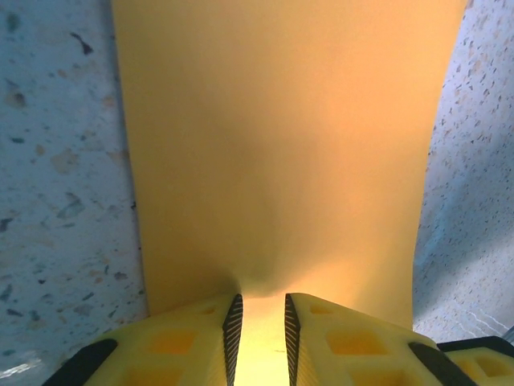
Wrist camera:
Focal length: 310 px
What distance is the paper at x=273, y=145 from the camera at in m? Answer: 0.076
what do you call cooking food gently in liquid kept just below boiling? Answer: simmering
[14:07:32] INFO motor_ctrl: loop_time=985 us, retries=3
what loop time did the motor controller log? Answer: 985 us
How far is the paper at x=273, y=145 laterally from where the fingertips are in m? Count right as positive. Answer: 0.003
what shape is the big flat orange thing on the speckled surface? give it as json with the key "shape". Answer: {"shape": "rectangle"}
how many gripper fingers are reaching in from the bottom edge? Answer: there are two gripper fingers.
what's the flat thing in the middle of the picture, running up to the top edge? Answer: it looks like a sheet of yellow-orange paper.
